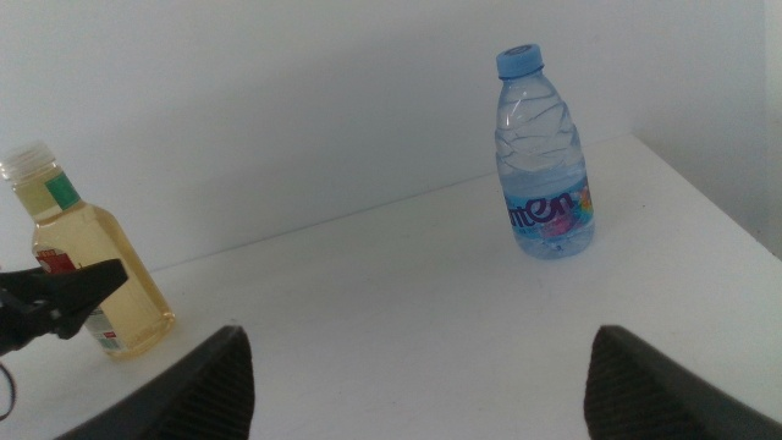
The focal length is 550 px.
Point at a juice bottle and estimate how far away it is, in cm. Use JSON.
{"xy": [137, 293], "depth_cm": 51.4}
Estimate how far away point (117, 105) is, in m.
0.608
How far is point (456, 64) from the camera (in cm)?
57.3
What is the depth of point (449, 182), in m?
0.639
